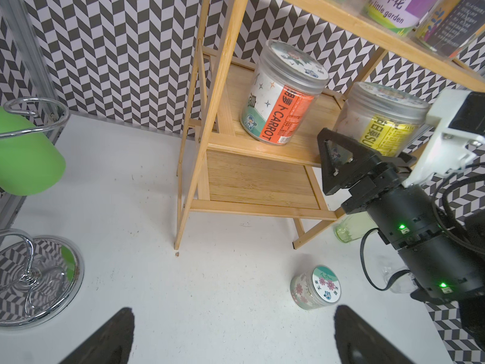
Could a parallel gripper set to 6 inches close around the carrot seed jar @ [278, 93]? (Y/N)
Y
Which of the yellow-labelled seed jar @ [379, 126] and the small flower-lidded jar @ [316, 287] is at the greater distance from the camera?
the small flower-lidded jar
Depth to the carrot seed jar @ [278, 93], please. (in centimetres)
22.7 centimetres
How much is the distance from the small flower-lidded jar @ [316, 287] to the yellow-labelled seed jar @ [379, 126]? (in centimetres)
33.4 centimetres
